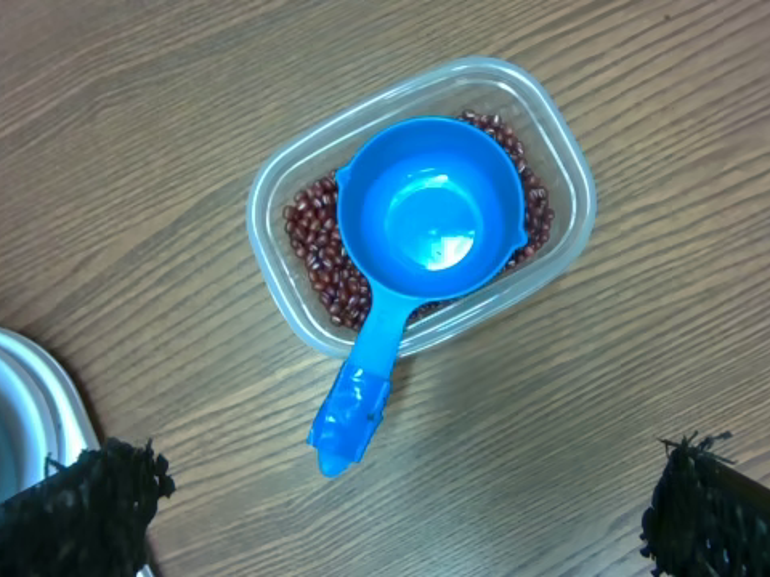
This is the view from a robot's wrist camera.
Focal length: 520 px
Give the straight-line distance between the bowl at (x=485, y=85) and the tool tip.
a: 21.3 cm
b: 66.2 cm
c: 37.6 cm
=> a
Give the straight-line distance between the blue scoop and the tool tip.
a: 64.6 cm
b: 18.9 cm
c: 34.9 cm
=> b
